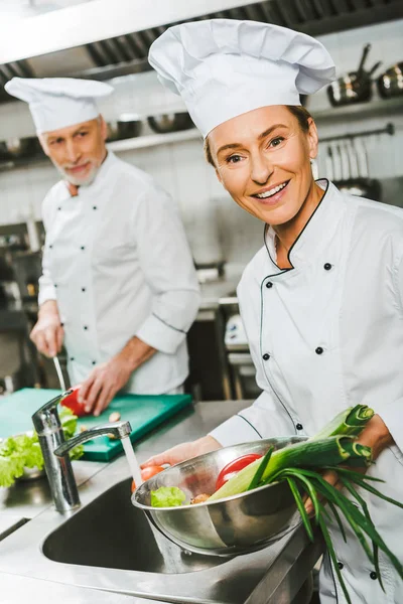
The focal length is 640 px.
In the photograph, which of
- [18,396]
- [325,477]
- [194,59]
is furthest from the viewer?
[18,396]

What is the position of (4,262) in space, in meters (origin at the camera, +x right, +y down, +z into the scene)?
(-1.51, -0.31, 4.93)

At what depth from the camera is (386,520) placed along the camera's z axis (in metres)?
1.25

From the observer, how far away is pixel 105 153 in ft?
8.64

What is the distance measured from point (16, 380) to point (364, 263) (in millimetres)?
3637

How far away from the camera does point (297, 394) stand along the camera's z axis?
138cm

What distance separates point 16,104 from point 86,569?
4.38 metres

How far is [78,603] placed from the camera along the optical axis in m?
1.03

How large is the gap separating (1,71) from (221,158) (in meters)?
2.70

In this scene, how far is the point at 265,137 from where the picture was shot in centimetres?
124

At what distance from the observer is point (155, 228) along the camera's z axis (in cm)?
245

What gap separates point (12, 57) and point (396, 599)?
7.24 ft

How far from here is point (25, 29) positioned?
243cm

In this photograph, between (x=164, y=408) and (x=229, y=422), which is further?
(x=164, y=408)

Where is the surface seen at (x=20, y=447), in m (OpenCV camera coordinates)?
(-0.44, 0.36, 1.57)

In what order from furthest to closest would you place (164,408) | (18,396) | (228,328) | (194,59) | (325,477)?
(228,328) → (18,396) → (164,408) → (194,59) → (325,477)

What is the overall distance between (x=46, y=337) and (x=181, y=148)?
231 cm

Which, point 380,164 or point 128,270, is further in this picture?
point 380,164

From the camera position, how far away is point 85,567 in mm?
1156

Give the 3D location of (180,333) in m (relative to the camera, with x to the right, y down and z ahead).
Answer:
(-0.08, 0.12, 2.45)

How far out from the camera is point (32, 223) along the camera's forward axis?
190 inches

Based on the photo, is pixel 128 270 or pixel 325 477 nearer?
pixel 325 477

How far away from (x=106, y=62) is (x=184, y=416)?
2.30 meters
